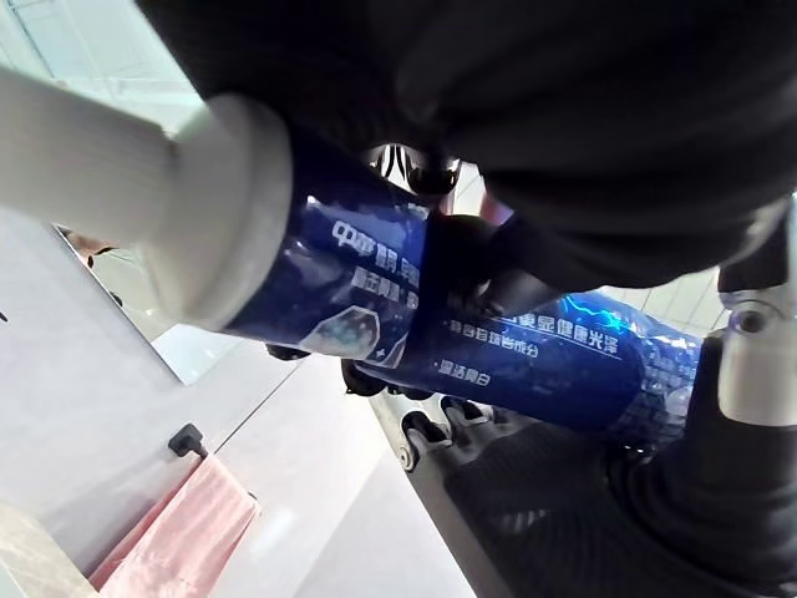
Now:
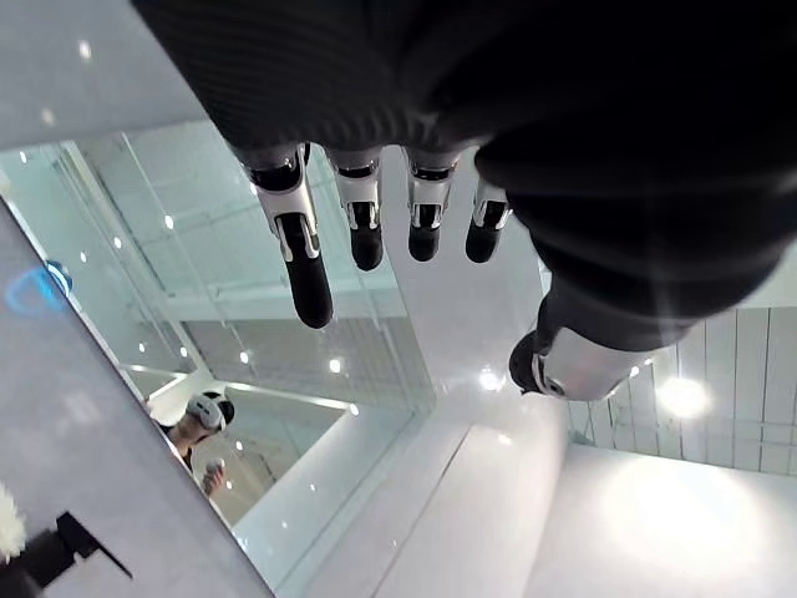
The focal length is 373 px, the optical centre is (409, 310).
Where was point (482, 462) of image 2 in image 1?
hidden
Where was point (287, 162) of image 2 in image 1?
on the gripper
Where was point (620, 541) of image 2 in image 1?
hidden
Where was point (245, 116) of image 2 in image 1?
on the gripper
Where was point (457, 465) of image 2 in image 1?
hidden
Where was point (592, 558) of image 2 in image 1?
hidden
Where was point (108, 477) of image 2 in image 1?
out of view
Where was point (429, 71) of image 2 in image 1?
on the gripper
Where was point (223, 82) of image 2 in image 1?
on the gripper
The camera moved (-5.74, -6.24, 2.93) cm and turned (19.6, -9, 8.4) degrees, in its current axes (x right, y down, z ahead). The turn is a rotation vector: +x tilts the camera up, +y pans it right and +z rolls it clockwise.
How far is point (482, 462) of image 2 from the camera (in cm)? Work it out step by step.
Match in image 1: hidden, so can't triangulate
Depth ≈ 116.5 cm
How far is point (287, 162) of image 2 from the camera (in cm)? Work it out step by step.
Match in image 1: it moves with the camera, so can't triangulate
Depth ≈ 8.6 cm
